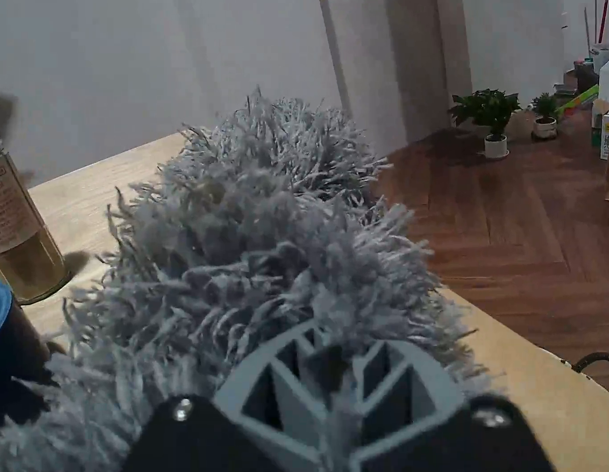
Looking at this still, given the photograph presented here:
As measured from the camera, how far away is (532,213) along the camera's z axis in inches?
58.20

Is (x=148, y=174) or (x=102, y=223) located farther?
(x=148, y=174)

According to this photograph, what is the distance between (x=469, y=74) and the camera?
2.097 metres

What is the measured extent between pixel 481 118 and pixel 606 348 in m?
1.321

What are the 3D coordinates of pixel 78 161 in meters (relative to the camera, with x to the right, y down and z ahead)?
(-0.837, -0.264, 1.586)

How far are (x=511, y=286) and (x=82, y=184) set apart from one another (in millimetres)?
1146

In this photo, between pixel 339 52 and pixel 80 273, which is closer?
pixel 80 273

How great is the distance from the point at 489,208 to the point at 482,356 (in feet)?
5.132

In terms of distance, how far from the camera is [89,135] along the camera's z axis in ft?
5.160

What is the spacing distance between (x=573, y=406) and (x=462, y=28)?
2264mm

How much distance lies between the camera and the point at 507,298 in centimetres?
117.7

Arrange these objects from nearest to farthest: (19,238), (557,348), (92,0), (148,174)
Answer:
(19,238) → (148,174) → (557,348) → (92,0)

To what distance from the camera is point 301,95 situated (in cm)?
170.3

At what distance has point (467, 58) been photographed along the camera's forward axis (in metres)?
2.059

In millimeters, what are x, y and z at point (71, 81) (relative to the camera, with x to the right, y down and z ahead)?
(-829, -535, 1479)

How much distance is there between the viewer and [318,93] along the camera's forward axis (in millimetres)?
1736

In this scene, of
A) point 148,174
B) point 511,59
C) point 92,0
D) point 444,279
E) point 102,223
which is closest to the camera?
point 102,223

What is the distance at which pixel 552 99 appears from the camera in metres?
1.878

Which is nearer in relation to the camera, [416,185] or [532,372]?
[532,372]

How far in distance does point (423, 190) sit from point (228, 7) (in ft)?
3.484

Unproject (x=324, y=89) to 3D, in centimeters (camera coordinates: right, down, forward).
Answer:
(7.4, -59.6, 173.9)

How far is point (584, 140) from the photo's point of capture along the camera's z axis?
1844mm

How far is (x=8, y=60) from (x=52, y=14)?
21.5 centimetres
